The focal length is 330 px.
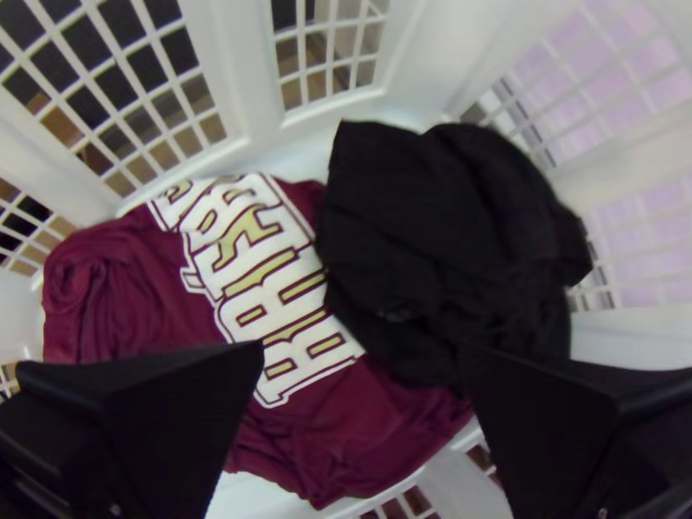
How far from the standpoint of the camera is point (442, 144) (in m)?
0.208

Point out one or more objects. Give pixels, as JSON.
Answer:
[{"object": "crumpled black cloth", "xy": [449, 230]}, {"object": "bunched maroon shirt", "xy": [151, 299]}]

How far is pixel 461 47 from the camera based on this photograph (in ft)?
0.655

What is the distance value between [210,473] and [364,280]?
138mm

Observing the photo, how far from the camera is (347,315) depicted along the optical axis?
0.663 feet

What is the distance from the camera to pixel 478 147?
0.649 feet

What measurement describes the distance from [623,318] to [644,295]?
0.027 metres

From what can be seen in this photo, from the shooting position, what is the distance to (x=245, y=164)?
0.247 meters

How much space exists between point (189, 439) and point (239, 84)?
0.196 metres

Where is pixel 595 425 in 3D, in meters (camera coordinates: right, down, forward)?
(0.046, 0.030, 0.042)

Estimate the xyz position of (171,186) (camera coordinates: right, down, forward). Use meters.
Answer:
(-0.132, -0.055, 0.222)

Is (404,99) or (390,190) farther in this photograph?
(404,99)

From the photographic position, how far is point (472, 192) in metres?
0.191

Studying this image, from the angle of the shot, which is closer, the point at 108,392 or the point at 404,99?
the point at 108,392

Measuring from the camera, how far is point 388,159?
0.204 m

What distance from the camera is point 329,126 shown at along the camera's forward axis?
259 millimetres

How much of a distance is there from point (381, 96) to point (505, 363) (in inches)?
9.63
